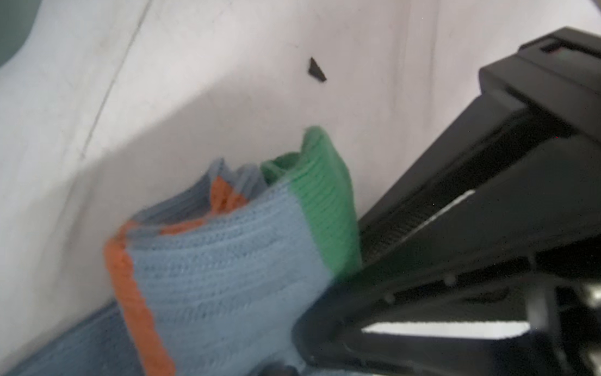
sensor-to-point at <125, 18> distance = 4.3 inches.
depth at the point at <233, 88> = 4.9 inches.
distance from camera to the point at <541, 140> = 3.7 inches.
